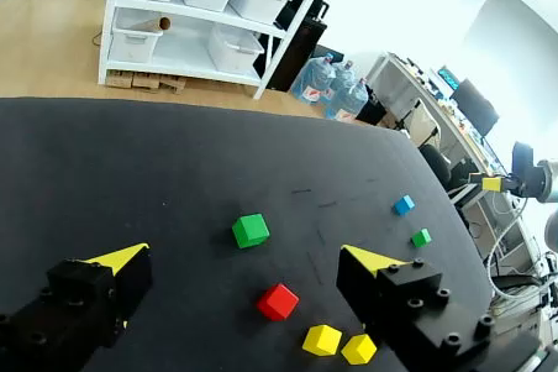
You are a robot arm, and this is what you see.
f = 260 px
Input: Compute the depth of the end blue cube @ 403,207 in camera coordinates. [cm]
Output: 47.6 cm
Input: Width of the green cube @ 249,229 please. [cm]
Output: 4.0 cm
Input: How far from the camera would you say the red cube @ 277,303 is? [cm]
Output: 24.2 cm
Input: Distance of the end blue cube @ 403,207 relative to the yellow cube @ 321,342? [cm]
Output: 37.2 cm
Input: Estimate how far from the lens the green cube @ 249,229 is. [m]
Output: 0.294 m
